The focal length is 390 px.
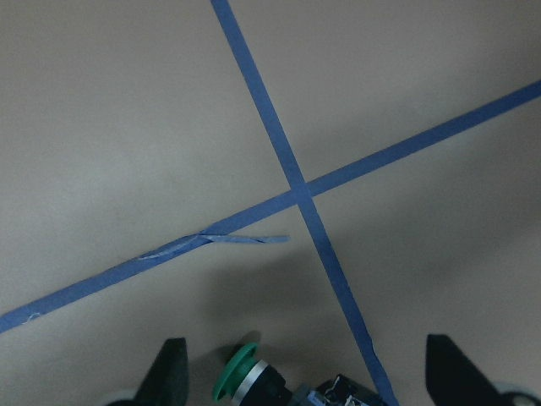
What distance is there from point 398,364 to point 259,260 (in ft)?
0.380

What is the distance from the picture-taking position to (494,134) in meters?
0.259

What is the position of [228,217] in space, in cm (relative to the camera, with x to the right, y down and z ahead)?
(-2.7, 0.8, 24.4)

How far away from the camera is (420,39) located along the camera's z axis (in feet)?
0.829

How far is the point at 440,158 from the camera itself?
0.256m

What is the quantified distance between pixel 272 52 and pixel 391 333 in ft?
0.643

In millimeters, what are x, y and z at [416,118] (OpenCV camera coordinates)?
(93, -55, 253)

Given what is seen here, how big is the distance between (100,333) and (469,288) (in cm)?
23.9

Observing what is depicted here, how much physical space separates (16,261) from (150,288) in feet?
0.260

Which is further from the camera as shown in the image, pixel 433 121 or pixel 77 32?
pixel 433 121

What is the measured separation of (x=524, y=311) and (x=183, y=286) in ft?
0.752

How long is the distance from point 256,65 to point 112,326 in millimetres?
183

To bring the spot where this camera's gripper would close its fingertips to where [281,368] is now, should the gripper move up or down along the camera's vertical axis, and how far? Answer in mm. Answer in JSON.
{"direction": "down", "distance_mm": 47}

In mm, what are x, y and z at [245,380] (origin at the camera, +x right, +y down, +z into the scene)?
(-15, 97, 216)

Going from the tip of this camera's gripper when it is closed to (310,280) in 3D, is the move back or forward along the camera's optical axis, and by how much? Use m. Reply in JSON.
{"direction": "forward", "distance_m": 0.090}

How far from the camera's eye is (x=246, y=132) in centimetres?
24.3

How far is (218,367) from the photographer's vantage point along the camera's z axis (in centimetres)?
24.7

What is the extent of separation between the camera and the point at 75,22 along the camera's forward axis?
0.232 m

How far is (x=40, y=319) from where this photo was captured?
0.235m

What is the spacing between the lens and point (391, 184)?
9.98 inches

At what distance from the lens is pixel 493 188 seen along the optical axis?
260 mm

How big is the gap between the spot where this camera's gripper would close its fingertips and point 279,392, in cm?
7.1

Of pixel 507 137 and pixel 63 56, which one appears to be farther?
pixel 507 137

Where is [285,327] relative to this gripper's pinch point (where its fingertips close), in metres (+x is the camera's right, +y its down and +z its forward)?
(-0.004, 0.021, 0.090)

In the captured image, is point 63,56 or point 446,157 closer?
point 63,56
